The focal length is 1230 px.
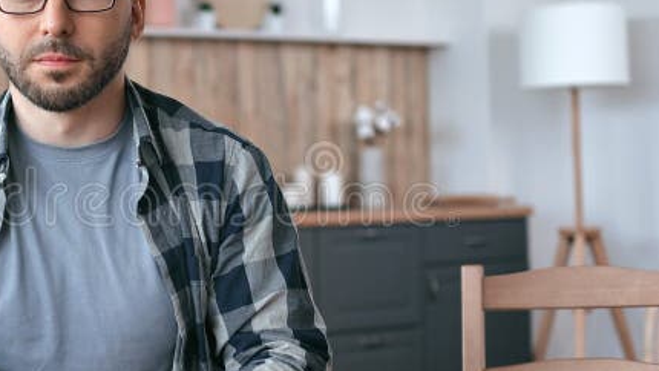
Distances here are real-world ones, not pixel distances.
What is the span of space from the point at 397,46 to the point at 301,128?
584 millimetres

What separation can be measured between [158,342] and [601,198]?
3.64 metres

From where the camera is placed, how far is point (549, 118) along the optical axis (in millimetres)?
5010

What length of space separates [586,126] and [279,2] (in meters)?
1.31

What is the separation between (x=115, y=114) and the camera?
1.61 meters

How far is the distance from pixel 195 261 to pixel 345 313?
287 cm

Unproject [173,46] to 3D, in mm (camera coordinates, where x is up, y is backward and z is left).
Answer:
(519, -4568, 581)

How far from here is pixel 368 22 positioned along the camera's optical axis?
16.8 ft

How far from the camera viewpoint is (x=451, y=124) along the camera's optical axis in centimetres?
520

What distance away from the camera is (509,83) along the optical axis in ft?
16.5

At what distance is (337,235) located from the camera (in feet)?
14.3

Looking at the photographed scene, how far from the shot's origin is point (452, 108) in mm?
5184

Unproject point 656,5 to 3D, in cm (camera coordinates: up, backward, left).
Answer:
(67, -471, -122)

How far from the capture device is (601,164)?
16.1 feet

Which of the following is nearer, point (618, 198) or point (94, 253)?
point (94, 253)

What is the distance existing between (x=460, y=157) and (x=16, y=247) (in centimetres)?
378

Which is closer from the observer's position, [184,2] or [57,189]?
[57,189]

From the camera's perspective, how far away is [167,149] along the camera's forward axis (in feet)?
5.29

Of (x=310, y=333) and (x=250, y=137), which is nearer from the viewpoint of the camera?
(x=310, y=333)

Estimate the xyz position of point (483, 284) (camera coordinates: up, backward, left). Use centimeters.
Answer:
(-14, -178, -22)

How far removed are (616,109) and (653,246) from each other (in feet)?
1.78
